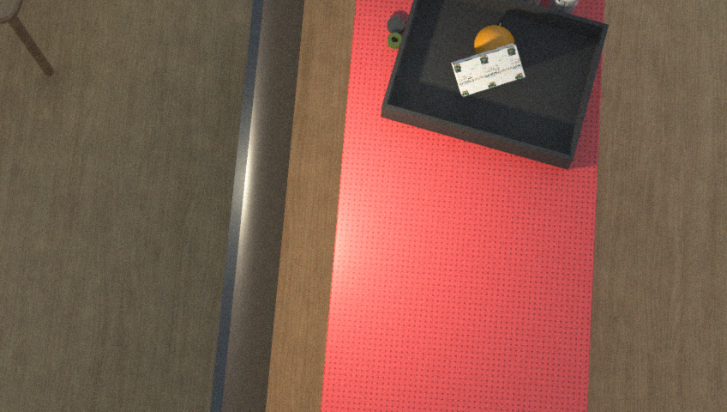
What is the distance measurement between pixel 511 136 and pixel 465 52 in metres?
0.203

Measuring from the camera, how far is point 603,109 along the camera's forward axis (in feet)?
11.989

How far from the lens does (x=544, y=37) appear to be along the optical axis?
2818 millimetres

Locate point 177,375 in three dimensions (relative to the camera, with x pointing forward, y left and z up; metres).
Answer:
(3.487, 0.483, -0.441)

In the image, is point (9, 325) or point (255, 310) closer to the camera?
point (255, 310)

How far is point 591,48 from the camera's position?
110.76 inches

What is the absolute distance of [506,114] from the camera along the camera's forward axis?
9.122 feet

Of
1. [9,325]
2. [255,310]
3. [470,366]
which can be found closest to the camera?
[470,366]

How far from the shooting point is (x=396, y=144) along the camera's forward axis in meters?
2.767

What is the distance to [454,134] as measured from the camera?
2746mm

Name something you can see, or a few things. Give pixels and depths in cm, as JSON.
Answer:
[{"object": "cap", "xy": [395, 25], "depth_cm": 281.2}]

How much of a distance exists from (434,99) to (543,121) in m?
0.230

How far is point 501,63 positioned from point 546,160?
0.223 meters

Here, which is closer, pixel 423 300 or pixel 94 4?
pixel 423 300

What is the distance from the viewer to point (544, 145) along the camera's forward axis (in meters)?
2.766

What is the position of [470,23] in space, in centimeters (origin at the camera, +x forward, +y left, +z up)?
(282.4, -22.5, 38.4)

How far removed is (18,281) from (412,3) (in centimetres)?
142.0

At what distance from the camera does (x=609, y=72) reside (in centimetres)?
367.7
